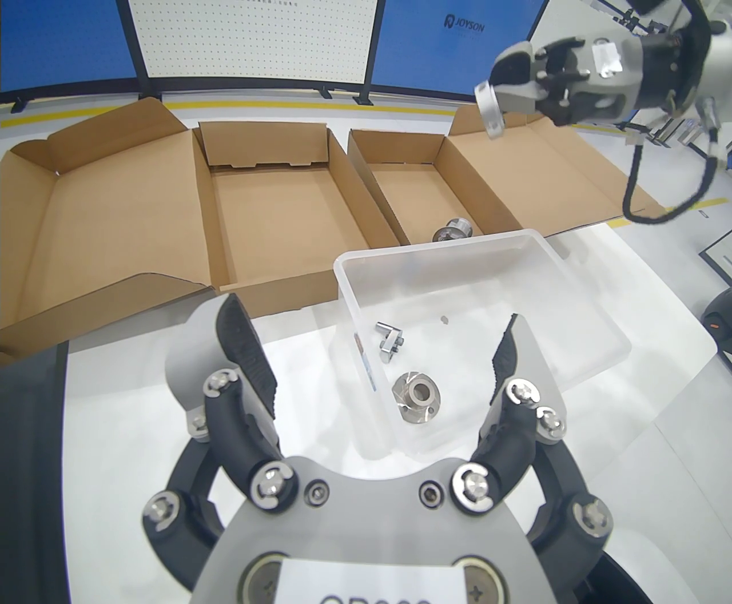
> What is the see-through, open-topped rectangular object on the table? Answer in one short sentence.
It is a clear plastic bin.
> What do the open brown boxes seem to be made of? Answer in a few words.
Cardboard
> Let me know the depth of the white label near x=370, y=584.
Looks like 4.7 centimeters.
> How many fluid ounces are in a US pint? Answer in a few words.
16 fluid ounces
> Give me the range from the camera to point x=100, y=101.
It's about 140.3 centimeters away.
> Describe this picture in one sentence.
A robot gripper reaches over a white table holding a clear plastic bin with a few metal parts in it and open cardboard boxes behind it, while another robot arm holds a metal piece at the upper right.
